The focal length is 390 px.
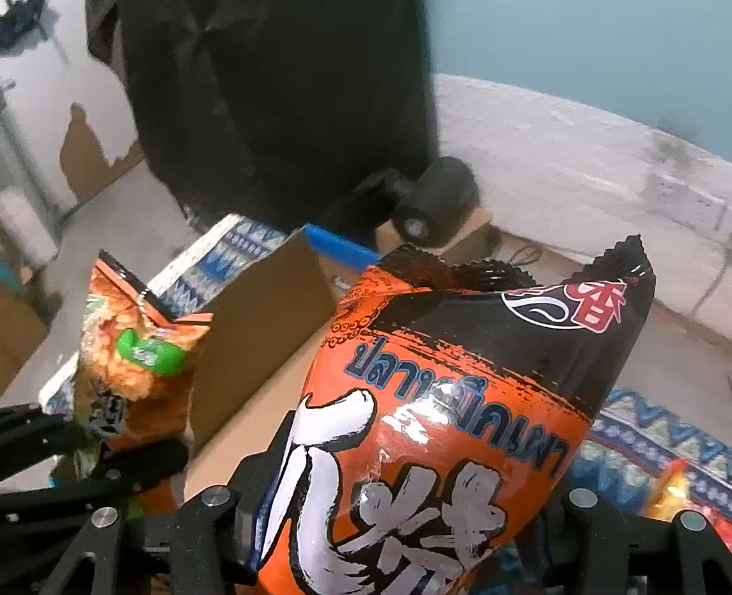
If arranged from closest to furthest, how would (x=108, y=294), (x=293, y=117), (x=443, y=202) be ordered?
(x=108, y=294)
(x=293, y=117)
(x=443, y=202)

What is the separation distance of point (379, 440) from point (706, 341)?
0.96 metres

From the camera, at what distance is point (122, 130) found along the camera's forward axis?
1.92 metres

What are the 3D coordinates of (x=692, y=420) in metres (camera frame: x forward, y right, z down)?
(0.559, 0.647, 0.237)

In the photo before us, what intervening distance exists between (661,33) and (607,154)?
28.0cm

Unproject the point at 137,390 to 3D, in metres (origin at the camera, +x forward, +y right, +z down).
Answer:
(0.134, -0.091, 0.034)

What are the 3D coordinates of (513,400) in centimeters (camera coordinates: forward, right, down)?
(7.0, 2.8, 2.0)

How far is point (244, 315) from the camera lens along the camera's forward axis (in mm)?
320

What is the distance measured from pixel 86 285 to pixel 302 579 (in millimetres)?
1636

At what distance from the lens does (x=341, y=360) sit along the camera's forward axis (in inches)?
3.40

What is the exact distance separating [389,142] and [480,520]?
83.3cm

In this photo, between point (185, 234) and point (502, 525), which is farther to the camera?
point (185, 234)

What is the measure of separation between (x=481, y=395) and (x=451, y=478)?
17 mm

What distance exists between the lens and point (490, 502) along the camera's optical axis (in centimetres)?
6.7

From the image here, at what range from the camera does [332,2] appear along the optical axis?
20.93 inches

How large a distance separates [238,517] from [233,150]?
62.5 cm

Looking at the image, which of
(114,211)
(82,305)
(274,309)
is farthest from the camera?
(114,211)

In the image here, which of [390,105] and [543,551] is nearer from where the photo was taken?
[543,551]

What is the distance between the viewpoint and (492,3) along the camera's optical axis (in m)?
0.58

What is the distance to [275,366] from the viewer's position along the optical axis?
1.207ft

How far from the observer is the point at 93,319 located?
0.15 metres

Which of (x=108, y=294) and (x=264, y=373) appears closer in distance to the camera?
(x=108, y=294)

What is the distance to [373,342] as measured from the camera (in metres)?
0.09
